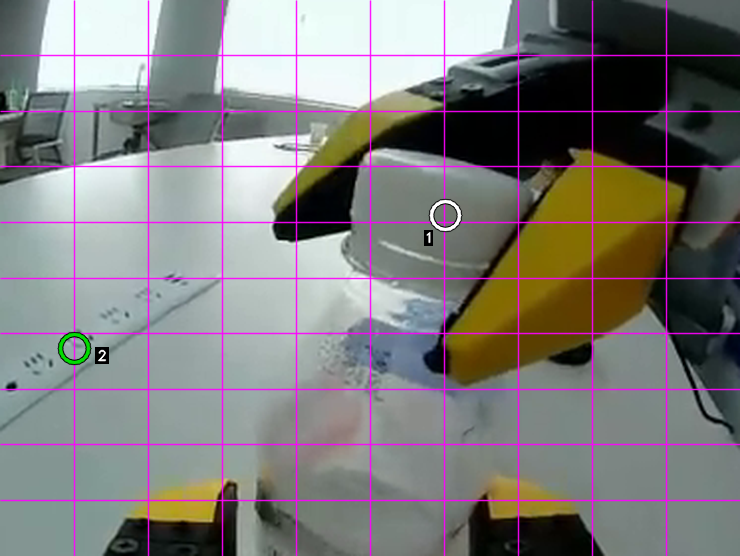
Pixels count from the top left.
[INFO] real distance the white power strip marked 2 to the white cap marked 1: 298mm
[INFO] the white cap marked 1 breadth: 27mm
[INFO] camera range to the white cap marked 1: 64mm
